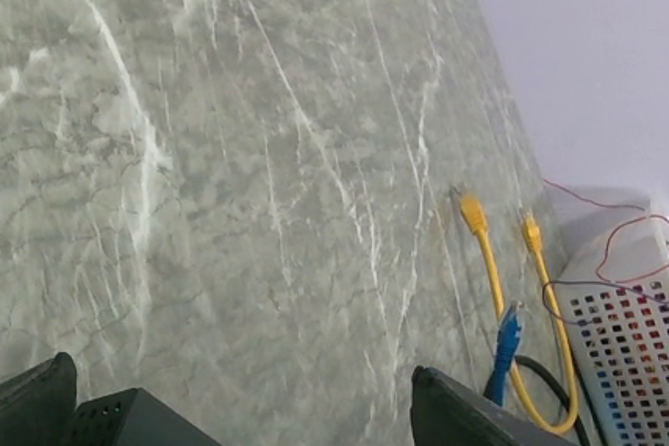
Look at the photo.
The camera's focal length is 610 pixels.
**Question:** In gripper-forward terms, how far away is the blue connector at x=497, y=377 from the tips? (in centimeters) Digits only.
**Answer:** 13.0

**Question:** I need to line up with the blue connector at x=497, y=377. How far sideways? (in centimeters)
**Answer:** 15.1 right

